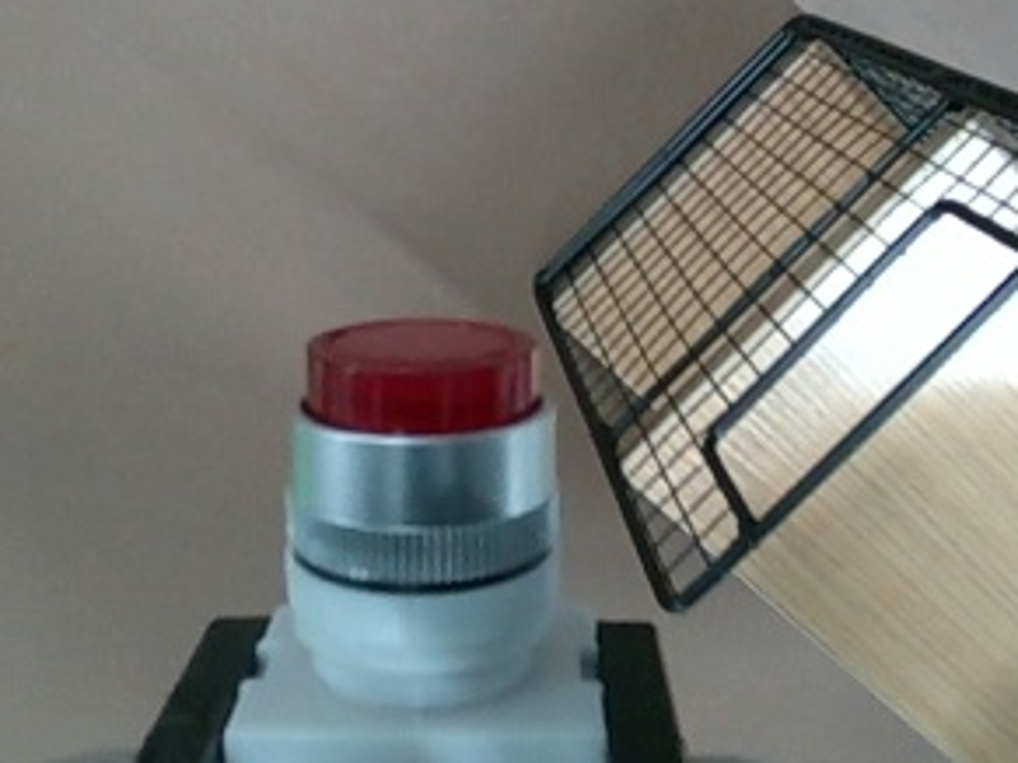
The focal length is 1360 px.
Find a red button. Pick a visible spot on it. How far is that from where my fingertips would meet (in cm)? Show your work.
Where the fingertips would meet: at (429, 745), depth ≈ 16.4 cm
Red button: at (428, 376), depth ≈ 13.0 cm
Ahead = object depth - fingertip depth = 13.0 - 16.4 = -3.4 cm
Right of the fingertips ≈ 0.2 cm
Down from the fingertips ≈ -4.9 cm
Distance = √(ahead² + right² + down²) = √((-3.4)² + 0.2² + (-4.9)²) = 6.0 cm
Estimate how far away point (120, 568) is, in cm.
58.1
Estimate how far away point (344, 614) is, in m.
0.132
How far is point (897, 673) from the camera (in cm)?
44.6
